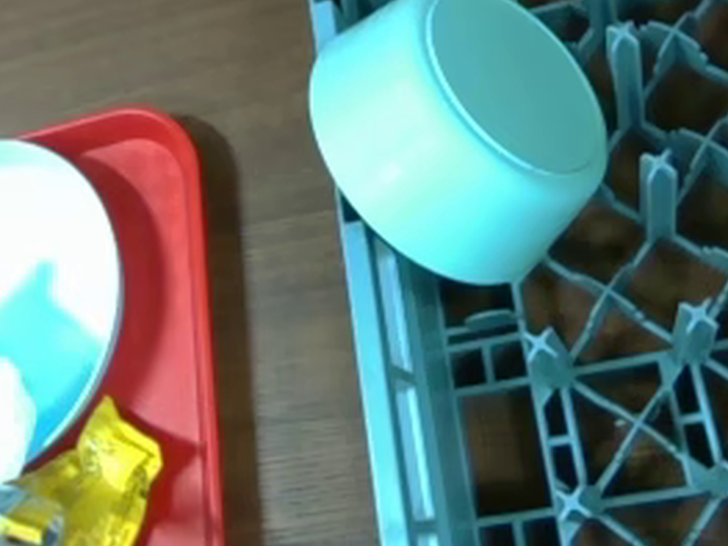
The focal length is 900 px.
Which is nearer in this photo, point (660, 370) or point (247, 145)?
point (660, 370)

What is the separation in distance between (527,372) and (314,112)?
0.145 meters

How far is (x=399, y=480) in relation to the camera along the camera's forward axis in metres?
0.298

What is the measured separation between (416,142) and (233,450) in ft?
0.653

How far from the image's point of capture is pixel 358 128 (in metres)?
0.304

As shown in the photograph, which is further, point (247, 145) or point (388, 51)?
point (247, 145)

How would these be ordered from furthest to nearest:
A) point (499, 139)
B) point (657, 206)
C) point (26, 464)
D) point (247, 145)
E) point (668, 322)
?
point (247, 145) → point (26, 464) → point (668, 322) → point (657, 206) → point (499, 139)

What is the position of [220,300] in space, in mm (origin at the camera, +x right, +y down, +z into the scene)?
(-71, 13, 449)

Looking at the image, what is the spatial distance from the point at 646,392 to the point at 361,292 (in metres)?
0.132

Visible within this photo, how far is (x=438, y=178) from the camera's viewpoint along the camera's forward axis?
29.3cm

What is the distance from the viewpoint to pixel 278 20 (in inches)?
18.88

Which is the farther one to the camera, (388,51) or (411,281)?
(411,281)

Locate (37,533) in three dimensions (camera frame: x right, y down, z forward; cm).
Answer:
(-14.5, 11.5, 41.3)

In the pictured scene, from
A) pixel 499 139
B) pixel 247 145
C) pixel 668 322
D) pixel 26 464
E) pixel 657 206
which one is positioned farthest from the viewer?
pixel 247 145

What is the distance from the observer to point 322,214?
17.46 inches

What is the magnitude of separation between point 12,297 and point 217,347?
122 mm

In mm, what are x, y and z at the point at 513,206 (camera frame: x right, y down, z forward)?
(50, -23, 301)

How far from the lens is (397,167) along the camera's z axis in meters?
0.296

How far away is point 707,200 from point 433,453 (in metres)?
0.160

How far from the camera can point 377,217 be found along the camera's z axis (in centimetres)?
30.5

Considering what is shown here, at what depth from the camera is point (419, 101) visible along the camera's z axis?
294 mm

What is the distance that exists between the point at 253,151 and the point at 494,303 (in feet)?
0.509

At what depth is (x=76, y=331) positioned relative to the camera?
46.0cm
